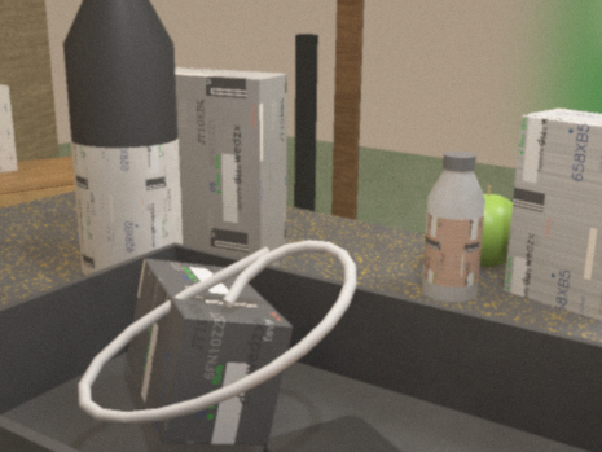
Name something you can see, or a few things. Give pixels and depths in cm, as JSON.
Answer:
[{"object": "bottle", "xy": [453, 231], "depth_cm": 69.4}, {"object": "box", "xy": [581, 210], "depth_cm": 66.5}]

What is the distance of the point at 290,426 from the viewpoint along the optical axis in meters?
0.496

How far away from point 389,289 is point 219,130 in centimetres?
22.6

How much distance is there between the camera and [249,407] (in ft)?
1.478

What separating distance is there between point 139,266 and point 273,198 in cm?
20.7

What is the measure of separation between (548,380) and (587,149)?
257 millimetres

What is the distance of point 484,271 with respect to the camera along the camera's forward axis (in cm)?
79.5

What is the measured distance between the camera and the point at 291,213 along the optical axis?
3.295 ft

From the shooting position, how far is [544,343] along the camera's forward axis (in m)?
0.470

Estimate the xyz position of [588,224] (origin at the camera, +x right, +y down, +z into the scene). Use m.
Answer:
(0.253, -0.001, 0.663)

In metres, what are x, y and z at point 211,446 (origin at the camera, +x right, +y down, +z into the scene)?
(-0.056, 0.138, 0.474)

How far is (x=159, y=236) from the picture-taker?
0.641 metres

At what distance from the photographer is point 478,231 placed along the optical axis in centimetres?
70.1

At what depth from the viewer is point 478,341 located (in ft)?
1.623
